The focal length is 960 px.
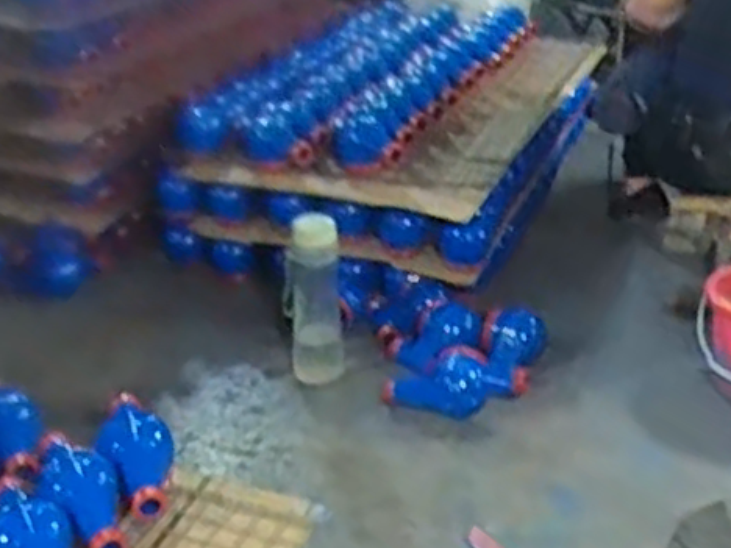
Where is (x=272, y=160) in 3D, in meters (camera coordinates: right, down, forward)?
(-0.170, -0.209, 1.752)

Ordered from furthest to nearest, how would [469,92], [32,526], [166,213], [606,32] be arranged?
[606,32], [469,92], [166,213], [32,526]

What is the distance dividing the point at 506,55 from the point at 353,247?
26.13 inches

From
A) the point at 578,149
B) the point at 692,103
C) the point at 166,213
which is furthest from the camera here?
the point at 578,149

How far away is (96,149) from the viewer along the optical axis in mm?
1826

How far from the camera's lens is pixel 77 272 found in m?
1.769

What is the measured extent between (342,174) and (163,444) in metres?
0.666

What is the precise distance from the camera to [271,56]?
80.01 inches

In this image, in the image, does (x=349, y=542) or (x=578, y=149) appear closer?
(x=349, y=542)

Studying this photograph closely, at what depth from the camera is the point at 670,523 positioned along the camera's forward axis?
4.221 ft

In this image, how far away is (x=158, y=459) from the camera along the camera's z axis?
1119mm

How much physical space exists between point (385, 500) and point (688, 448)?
512 millimetres

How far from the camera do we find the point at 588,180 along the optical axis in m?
2.231

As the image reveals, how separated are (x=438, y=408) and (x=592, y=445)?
233 millimetres

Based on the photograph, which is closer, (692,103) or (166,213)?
(692,103)

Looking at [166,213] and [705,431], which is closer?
[705,431]

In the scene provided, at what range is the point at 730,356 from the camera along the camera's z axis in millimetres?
1471

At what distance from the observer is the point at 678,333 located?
1.673 meters

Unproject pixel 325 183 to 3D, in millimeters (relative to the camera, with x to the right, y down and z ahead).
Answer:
(-69, -156, 1658)

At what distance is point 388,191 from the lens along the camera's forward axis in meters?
1.597

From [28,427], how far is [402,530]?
512 millimetres

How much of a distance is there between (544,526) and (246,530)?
16.20 inches

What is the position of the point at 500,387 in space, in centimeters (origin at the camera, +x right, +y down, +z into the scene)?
(19.8, 16.8, 141.6)
